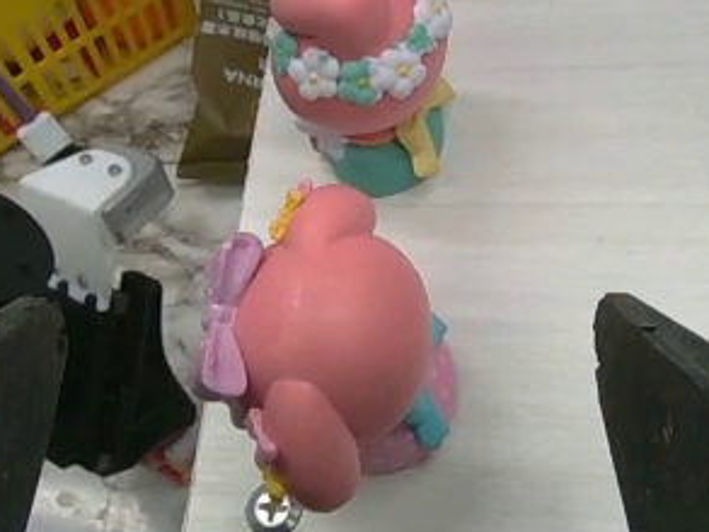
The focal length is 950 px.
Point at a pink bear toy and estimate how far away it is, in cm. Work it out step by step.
Location: (325, 354)
Opposite edges: (233, 408), (421, 284)
Apparent size = √((421 − 233)² + (408 − 284)²) = 225 px
Physical size ≈ 4.0 cm
Distance from the camera = focal length × physical size / apparent size = 950 × 4.0 / 225 = 16.9 cm
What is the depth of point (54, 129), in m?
0.46
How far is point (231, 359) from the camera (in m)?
0.16
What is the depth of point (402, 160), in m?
0.23
